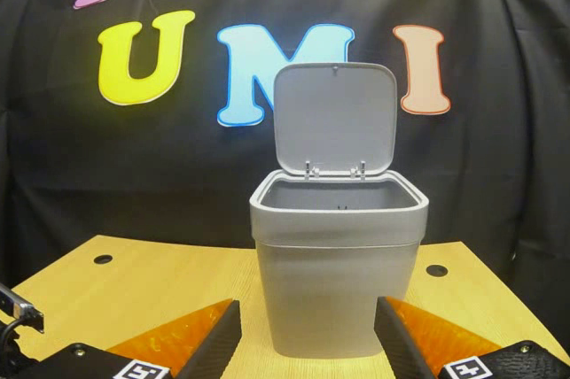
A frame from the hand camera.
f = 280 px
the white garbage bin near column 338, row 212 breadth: 18.1 cm
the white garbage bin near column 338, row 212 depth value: 26.6 cm
